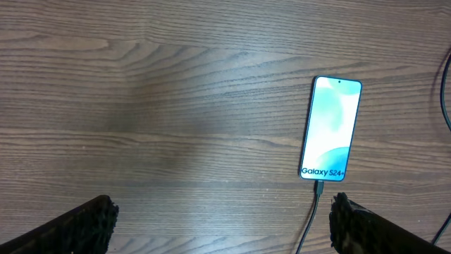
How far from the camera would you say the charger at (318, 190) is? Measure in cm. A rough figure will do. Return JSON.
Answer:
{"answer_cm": 36}
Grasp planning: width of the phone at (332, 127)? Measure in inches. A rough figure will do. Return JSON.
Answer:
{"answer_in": 3}
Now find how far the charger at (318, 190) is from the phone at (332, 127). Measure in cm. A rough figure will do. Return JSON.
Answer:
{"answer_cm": 10}
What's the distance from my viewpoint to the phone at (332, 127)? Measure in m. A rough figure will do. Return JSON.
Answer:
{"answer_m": 0.34}
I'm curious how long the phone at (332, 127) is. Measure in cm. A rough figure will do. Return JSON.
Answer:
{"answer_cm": 15}
